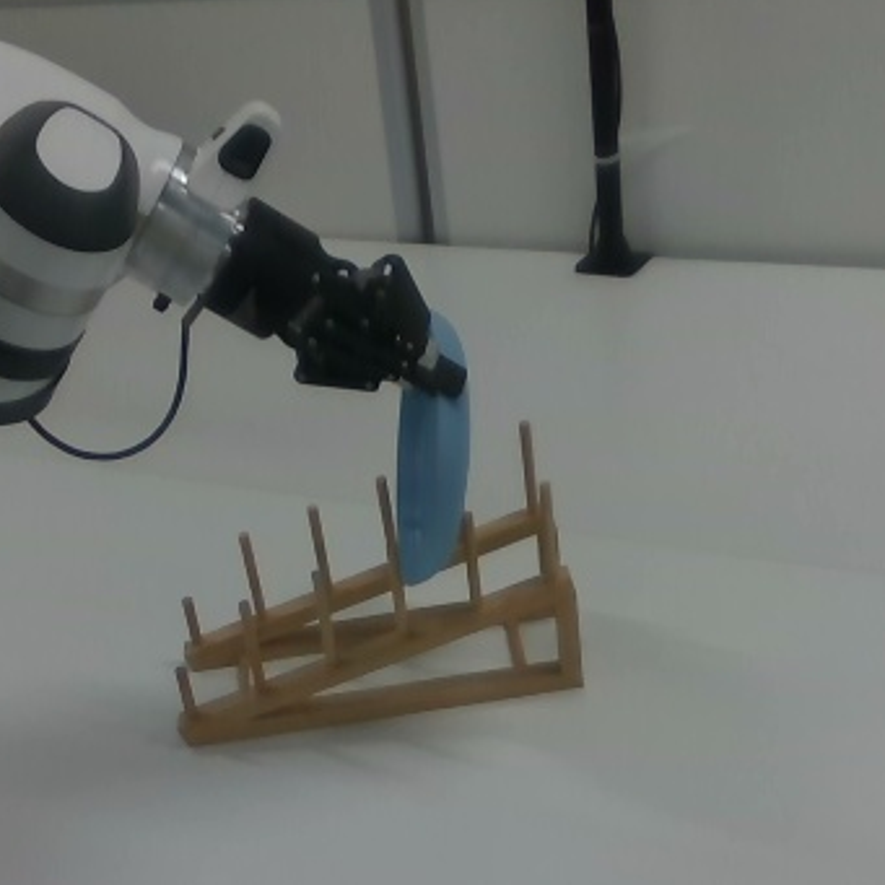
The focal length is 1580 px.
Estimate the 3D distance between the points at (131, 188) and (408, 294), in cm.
18.9
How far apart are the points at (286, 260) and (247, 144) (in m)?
0.07
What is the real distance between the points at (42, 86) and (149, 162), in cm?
7.2
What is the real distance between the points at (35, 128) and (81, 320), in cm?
10.7
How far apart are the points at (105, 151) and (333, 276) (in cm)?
16.5
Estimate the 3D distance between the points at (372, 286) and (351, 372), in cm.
8.1
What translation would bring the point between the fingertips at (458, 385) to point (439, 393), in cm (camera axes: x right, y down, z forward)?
-1.2, 0.6, -0.6
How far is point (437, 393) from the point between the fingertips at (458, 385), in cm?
1.6
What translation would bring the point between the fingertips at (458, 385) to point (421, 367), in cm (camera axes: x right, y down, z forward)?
-2.4, -0.9, -2.2
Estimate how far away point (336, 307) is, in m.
0.98
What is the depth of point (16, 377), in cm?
90.0
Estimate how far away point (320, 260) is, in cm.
96.6
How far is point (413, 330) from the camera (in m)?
0.98
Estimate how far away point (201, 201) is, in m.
0.93
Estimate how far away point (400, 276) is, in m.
0.97
